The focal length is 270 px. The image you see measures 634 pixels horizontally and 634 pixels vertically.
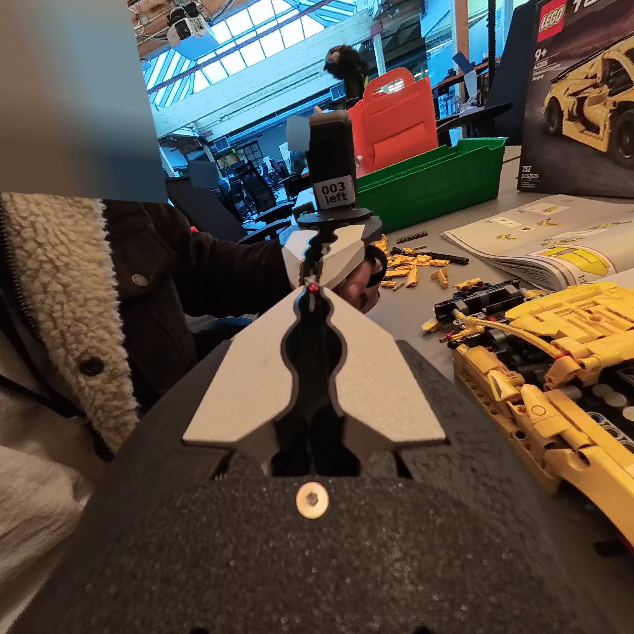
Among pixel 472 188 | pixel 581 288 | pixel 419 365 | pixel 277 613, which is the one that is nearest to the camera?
pixel 277 613

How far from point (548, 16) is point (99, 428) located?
28.99 inches

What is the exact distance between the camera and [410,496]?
5.0 centimetres

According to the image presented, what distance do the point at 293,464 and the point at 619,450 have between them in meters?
0.18

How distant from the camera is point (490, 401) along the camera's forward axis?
0.20 m

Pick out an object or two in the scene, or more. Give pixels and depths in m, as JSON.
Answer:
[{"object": "green bin", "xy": [432, 182], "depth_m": 0.514}, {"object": "open instruction booklet", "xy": [548, 247], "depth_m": 0.300}]

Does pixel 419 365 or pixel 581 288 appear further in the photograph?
pixel 581 288

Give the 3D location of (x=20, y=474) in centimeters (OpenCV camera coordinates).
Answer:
(-19.4, 10.3, 17.4)

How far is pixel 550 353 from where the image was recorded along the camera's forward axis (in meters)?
0.15

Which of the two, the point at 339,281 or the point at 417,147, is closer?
the point at 339,281

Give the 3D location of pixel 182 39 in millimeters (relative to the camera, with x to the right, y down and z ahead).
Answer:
(-1713, -3542, 3395)

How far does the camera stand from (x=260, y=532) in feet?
0.15

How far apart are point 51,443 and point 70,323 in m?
0.10

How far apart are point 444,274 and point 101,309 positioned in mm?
374

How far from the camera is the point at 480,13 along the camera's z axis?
13.434 feet

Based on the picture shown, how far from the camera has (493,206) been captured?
50.7 centimetres

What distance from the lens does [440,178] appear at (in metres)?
0.51

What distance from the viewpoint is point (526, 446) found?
0.527 feet
